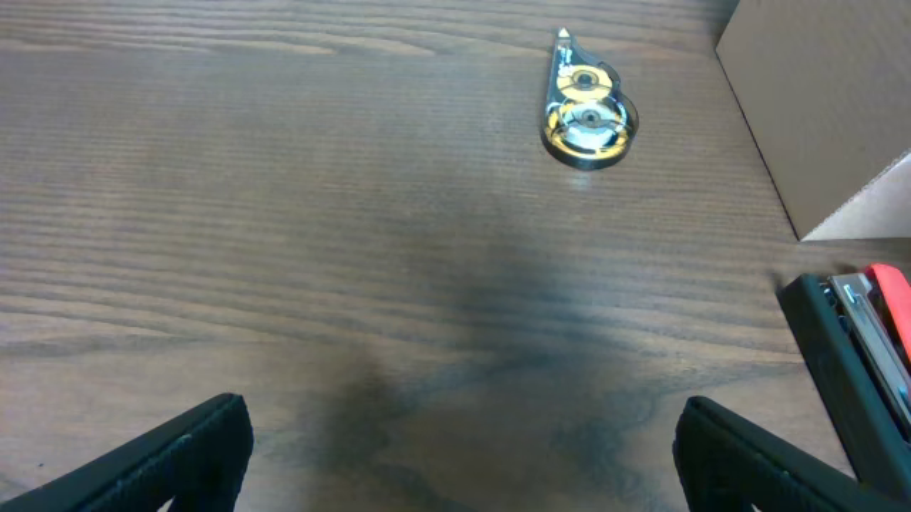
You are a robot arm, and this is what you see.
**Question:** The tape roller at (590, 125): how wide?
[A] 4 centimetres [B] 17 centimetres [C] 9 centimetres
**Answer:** [A] 4 centimetres

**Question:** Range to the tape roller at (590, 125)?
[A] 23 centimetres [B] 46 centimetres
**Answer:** [A] 23 centimetres

